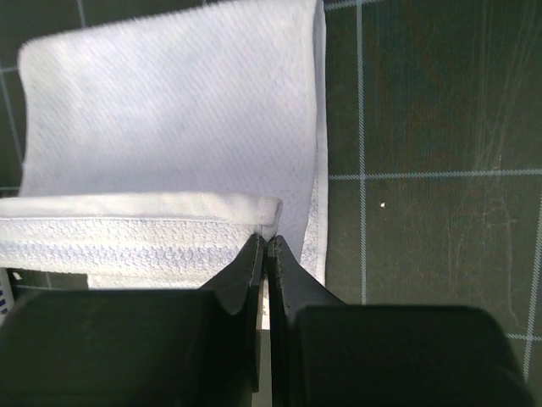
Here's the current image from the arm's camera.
Check: pixel (138,247) nearer than 9.6 centimetres to camera?
Answer:
No.
What's the range from the camera to pixel (215,72) in centimetres? Roughly is fine.
Answer:
~22 centimetres.
Estimate the real-world distance between pixel (464,187) and pixel (215,72). [centimetres] Roughly is fine.
Answer:
~18 centimetres.
Pixel (464,187) closer than 40 centimetres to the lens?
Answer:
Yes.
How far away from the viewer does pixel (184,222) sit in centimetres? Roughly is fine.
Answer:
~16 centimetres.
Give me the depth of pixel (434,25). [centimetres] Roughly is fine.
Answer:
~19 centimetres.
